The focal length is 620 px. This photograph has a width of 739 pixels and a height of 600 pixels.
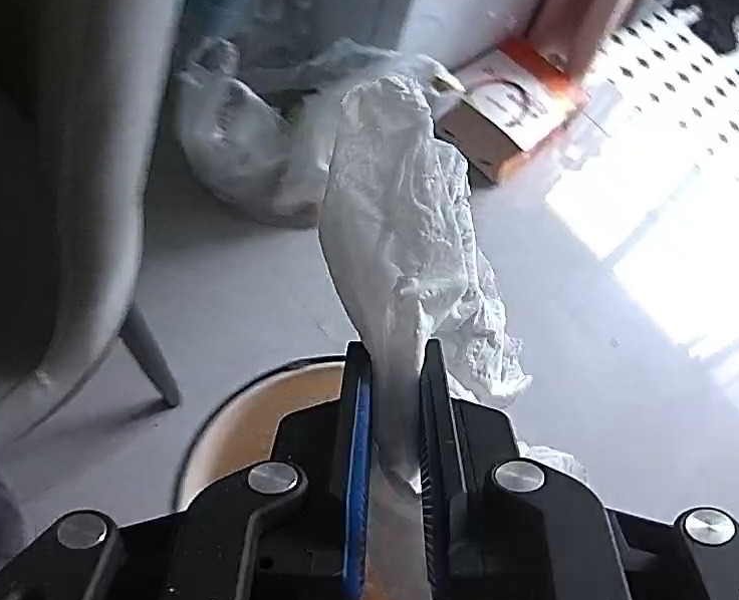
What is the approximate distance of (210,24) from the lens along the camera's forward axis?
2.565ft

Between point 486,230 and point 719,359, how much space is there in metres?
0.517

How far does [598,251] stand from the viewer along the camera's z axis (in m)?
1.081

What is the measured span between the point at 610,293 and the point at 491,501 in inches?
41.31

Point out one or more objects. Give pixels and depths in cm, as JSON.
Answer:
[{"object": "crumpled white tissue", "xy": [406, 225], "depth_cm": 12.2}]

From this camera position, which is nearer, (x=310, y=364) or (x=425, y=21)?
(x=310, y=364)

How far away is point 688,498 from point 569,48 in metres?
0.883

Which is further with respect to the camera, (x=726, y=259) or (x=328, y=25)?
(x=726, y=259)

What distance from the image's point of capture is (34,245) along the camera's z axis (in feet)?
1.246

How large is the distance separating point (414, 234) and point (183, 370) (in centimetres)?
74.9

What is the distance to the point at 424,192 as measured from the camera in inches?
4.71

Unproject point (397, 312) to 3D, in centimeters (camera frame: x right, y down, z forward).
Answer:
(0.5, 0.2, 11.8)

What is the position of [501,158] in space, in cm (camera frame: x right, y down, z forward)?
(23.1, -24.5, 104.2)

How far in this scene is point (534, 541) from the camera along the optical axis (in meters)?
0.072

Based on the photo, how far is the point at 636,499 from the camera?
87.4cm

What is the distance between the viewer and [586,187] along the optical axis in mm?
1152

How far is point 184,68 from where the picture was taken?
776mm

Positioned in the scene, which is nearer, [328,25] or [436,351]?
[436,351]
